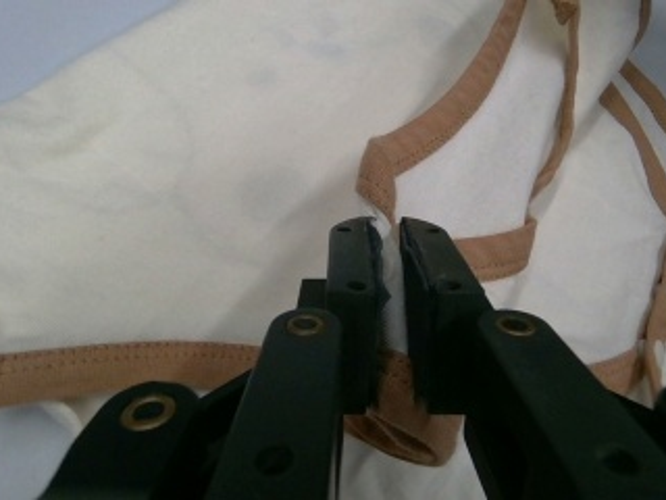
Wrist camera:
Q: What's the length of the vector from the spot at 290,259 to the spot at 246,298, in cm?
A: 1.8
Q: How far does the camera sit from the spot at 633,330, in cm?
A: 15.3
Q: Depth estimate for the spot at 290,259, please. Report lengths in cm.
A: 14.0
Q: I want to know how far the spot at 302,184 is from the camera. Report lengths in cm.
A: 15.3
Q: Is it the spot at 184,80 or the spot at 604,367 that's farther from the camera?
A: spot at 184,80
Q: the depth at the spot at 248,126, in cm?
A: 15.9
